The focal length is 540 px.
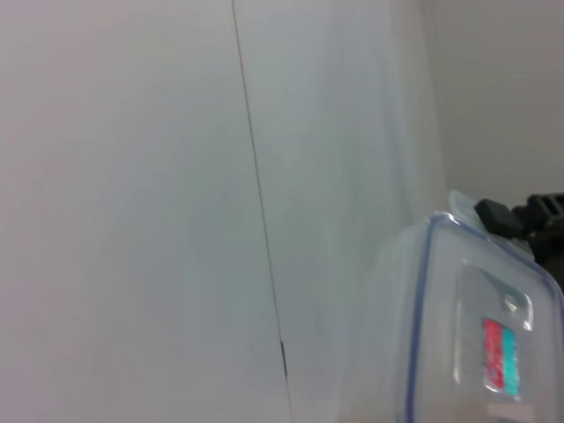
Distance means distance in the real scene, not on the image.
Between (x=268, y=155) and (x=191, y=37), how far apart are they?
179 mm

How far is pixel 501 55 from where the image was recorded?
4.627ft

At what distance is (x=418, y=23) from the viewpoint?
1.471 m

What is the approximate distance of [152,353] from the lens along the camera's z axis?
0.473m

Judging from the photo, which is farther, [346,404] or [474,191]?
[474,191]

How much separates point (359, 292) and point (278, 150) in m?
0.303

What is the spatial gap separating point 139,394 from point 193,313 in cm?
9.6

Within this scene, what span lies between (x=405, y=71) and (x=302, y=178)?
664 mm

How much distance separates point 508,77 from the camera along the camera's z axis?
1403 mm

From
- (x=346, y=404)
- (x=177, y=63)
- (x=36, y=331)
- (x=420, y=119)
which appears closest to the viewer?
(x=36, y=331)

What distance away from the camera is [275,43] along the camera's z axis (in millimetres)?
758

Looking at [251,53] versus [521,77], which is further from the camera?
[521,77]

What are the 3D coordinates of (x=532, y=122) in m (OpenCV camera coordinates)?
(0.653, -0.232, 1.381)

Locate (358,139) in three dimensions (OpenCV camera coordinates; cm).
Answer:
(14.9, -13.5, 97.6)

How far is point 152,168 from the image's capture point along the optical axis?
504mm

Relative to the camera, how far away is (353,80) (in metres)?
1.003

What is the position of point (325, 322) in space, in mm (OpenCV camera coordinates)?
(70, 154, 766)

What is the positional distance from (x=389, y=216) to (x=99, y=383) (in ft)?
2.422

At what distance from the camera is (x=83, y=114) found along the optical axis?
443mm

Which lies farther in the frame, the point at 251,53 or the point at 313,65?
the point at 313,65

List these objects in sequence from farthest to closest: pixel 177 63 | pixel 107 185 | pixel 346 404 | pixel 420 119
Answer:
pixel 420 119 → pixel 346 404 → pixel 177 63 → pixel 107 185

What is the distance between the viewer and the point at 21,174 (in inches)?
15.23

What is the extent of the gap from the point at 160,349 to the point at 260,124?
325mm
